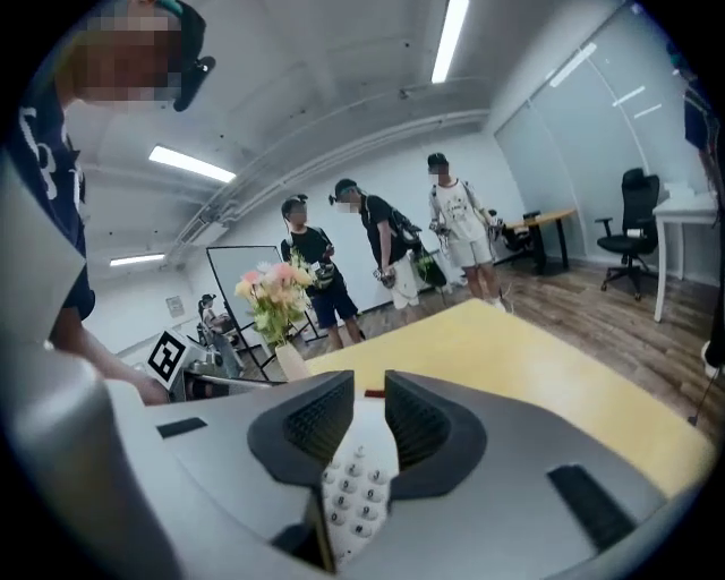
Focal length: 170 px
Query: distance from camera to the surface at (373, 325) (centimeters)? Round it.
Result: 274 cm
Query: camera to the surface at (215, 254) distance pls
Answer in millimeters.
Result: 1506 mm
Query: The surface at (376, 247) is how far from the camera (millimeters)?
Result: 1469 mm
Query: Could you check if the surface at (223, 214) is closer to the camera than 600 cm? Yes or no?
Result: Yes
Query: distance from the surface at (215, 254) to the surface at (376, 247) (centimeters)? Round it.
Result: 173 cm
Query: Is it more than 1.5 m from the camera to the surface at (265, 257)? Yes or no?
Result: Yes
